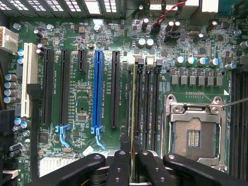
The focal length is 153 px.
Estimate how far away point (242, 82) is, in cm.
17.8
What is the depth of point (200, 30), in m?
0.185
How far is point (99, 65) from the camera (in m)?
0.181
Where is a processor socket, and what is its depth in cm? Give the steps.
Pixel: (196, 138)
Edge pixels: (162, 130), (225, 133)
Size in pixels = sqrt((225 - 162)**2 + (133 - 130)**2) = 63 px
True size ~ 7.5 cm
Distance from the camera = focal length * true size / size in pixels = 153 * 7.5 / 63 = 18.2 cm
